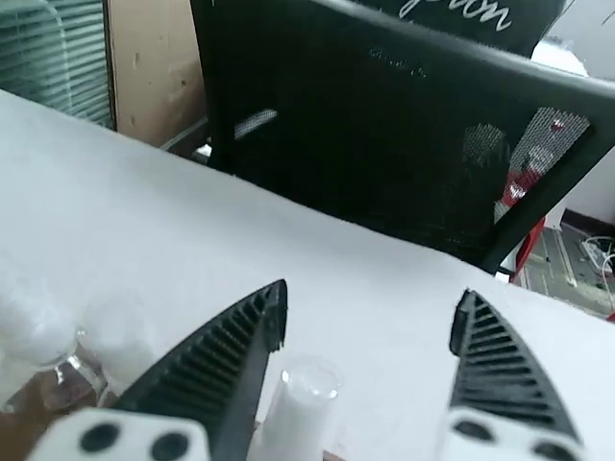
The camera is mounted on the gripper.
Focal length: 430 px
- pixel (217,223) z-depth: 0.406 m
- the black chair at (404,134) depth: 0.542 m
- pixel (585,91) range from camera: 0.417 m
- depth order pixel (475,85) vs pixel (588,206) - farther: Pixel (588,206)
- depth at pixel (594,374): 0.378 m
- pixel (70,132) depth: 0.467 m
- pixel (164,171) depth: 0.450 m
